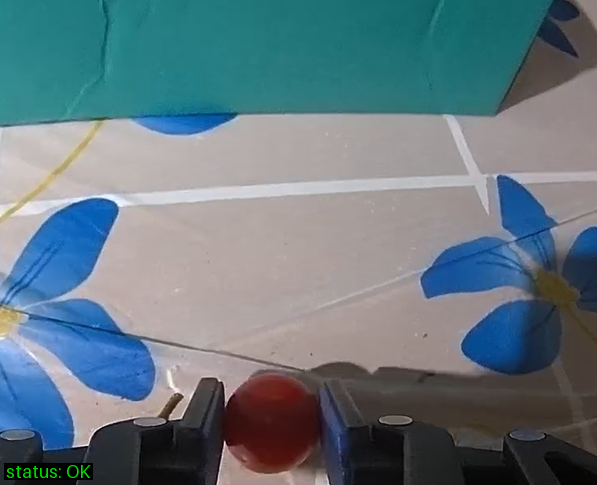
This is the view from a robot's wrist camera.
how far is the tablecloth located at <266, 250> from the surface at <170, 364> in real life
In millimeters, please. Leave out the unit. 55
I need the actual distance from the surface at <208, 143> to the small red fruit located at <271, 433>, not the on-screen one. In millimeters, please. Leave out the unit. 135
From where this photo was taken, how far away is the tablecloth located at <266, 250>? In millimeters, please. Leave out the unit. 215
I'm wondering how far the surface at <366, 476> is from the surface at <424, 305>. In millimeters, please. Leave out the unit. 118
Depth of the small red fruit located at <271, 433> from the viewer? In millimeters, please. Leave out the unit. 136
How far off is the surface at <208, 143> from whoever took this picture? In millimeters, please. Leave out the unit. 238
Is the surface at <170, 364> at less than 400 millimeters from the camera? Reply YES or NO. YES.
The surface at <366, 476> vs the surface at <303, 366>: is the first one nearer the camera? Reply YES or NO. YES.
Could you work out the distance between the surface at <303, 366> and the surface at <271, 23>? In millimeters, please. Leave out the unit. 121
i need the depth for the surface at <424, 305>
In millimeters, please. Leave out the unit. 213
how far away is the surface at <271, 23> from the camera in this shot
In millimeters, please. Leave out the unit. 210
